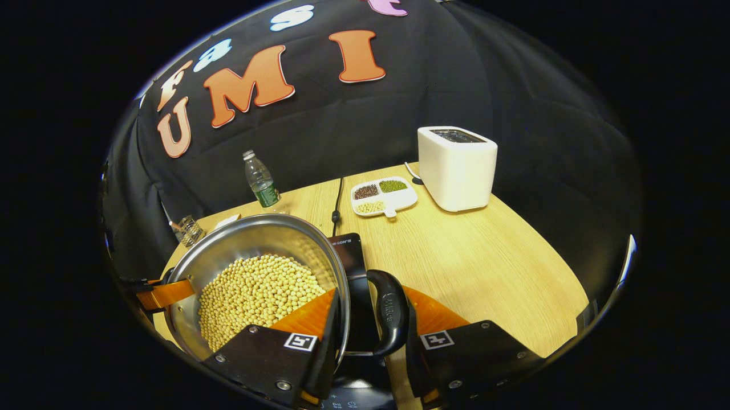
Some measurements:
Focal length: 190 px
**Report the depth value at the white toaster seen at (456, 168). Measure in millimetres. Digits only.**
268

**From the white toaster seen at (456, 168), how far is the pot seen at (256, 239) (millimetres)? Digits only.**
329

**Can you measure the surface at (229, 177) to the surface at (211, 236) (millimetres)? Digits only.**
541

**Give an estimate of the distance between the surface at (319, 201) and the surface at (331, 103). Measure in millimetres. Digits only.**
368

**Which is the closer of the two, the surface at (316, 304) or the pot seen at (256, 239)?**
surface at (316, 304)

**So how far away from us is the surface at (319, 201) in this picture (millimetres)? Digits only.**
511

